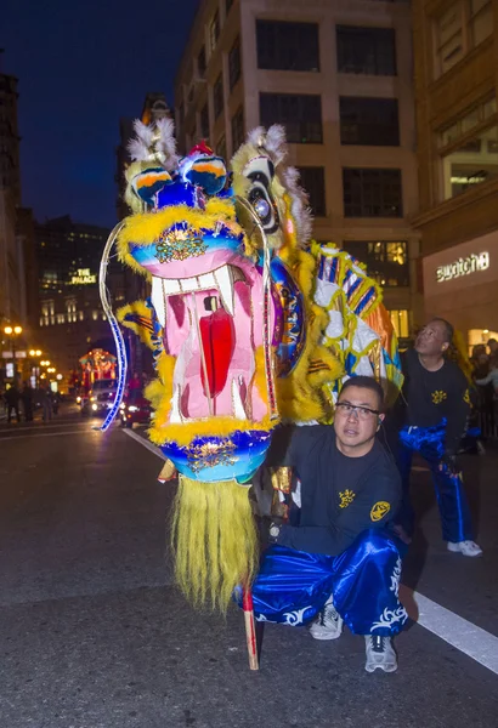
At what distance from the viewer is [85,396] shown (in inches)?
1111

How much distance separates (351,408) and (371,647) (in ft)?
3.31

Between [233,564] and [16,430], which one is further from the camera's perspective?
[16,430]

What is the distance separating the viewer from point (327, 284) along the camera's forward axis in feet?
13.1

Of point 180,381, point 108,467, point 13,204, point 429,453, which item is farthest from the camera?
point 13,204

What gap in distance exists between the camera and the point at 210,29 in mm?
33375

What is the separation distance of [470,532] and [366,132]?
1035 inches

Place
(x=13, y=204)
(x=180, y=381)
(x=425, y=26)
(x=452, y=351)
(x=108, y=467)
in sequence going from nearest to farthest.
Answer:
1. (x=180, y=381)
2. (x=452, y=351)
3. (x=108, y=467)
4. (x=425, y=26)
5. (x=13, y=204)

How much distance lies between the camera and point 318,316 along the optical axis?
3.77 metres

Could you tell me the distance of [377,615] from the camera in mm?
3033

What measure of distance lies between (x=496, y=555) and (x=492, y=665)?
192cm

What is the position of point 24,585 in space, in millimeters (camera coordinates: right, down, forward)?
(-1411, 1395, 4609)

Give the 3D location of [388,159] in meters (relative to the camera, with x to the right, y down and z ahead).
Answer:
(5.53, -8.13, 29.09)

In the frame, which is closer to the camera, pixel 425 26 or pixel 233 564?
pixel 233 564

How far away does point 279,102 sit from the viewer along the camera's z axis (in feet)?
91.0

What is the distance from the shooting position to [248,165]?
10.8 ft

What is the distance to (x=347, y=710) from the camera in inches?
108

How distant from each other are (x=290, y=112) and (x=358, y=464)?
26589 millimetres

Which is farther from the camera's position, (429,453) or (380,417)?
(429,453)

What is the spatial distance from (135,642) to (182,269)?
6.05ft

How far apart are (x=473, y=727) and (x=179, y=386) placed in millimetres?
1619

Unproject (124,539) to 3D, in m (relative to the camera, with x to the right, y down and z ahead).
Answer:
(-0.99, 1.39, 5.81)

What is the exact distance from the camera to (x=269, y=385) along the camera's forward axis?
116 inches
